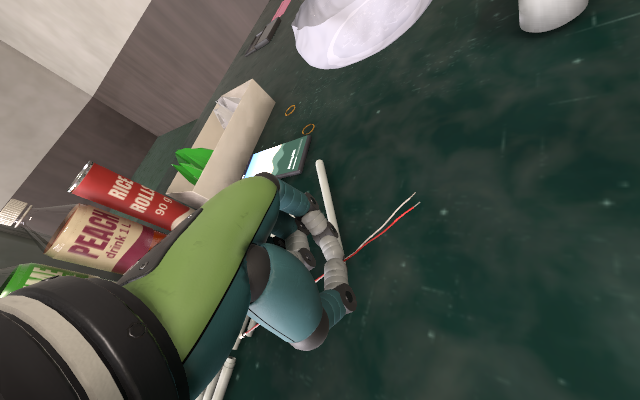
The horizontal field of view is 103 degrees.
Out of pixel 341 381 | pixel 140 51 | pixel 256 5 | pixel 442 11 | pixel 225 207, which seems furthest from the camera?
pixel 140 51

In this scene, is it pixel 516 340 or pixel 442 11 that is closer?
pixel 516 340

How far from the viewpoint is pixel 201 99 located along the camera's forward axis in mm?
3490

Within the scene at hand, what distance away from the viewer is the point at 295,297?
0.10 m

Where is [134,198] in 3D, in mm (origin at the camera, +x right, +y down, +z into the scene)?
(-302, -2, 414)

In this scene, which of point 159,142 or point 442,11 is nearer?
point 442,11

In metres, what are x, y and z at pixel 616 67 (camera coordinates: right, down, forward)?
(0.238, -0.106, 0.204)

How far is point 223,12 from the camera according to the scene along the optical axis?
216.1 centimetres

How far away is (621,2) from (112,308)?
40.7cm

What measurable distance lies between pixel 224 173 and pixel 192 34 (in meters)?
2.77

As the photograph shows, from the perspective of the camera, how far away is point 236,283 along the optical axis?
0.271 ft

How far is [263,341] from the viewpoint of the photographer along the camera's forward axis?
11.27 inches

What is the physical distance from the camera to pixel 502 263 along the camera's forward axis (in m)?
0.19

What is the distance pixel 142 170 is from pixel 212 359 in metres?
5.66

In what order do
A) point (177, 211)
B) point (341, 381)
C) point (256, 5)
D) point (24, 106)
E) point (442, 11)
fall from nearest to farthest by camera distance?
point (341, 381) → point (442, 11) → point (177, 211) → point (256, 5) → point (24, 106)

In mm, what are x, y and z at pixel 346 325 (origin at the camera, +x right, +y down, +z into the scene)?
(25, 117, 238)

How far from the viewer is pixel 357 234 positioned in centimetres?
27.8

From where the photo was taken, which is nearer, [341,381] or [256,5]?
[341,381]

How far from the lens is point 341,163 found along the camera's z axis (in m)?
0.35

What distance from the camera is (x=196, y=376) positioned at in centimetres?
6.7

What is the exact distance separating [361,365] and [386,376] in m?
0.02

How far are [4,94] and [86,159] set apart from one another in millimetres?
1249

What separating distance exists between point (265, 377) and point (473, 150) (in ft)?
1.01
